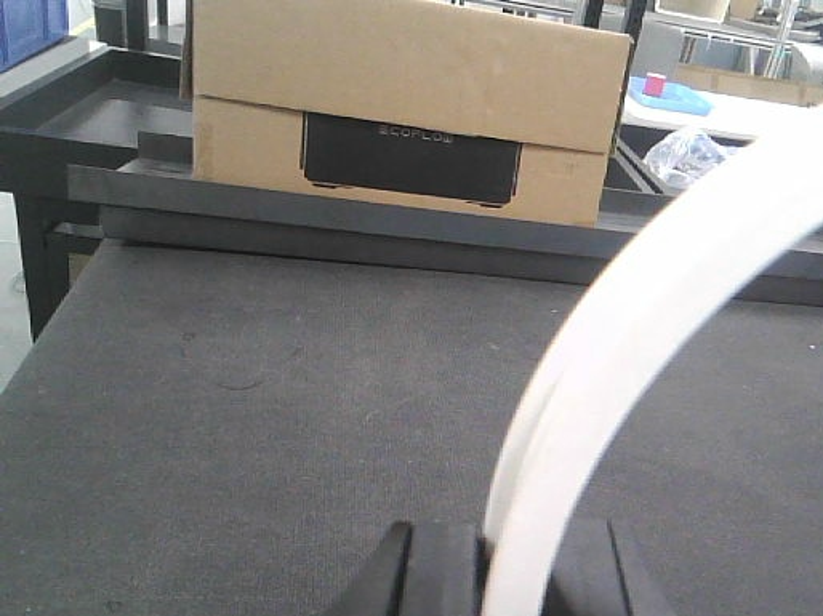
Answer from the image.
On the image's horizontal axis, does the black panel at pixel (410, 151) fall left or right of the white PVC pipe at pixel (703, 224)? left
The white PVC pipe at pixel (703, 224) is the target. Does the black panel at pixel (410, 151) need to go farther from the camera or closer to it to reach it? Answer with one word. closer
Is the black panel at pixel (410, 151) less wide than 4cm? no
